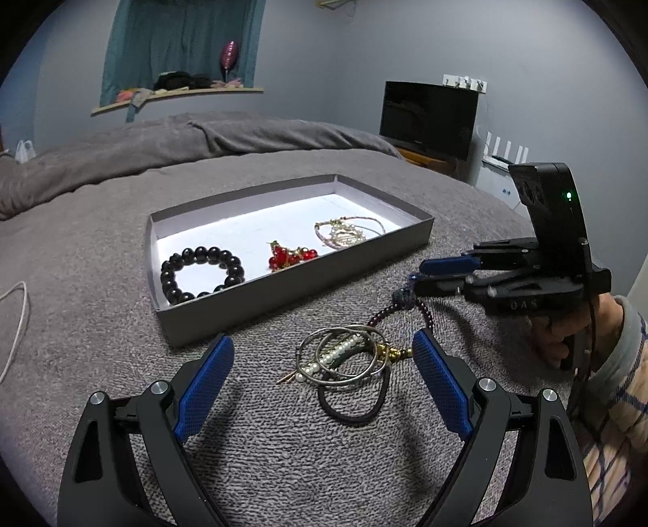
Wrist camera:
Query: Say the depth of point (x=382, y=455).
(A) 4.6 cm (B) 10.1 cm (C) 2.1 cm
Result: B
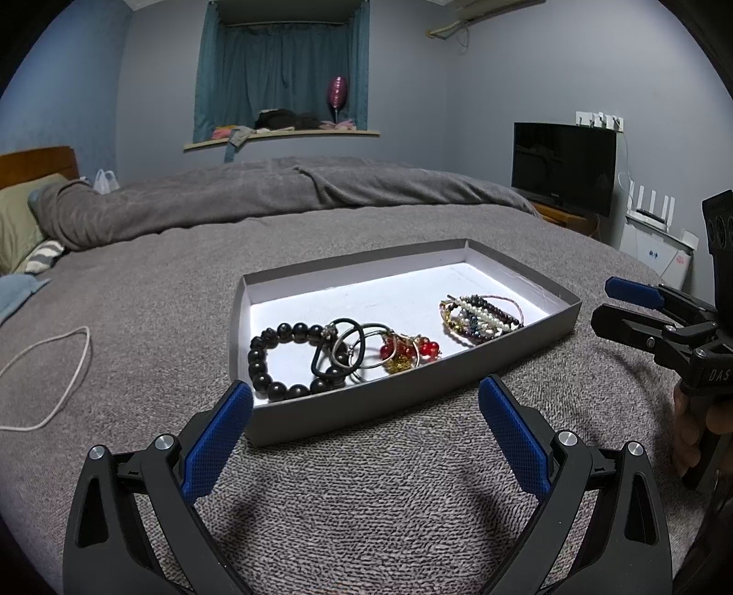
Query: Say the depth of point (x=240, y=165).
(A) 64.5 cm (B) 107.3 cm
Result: B
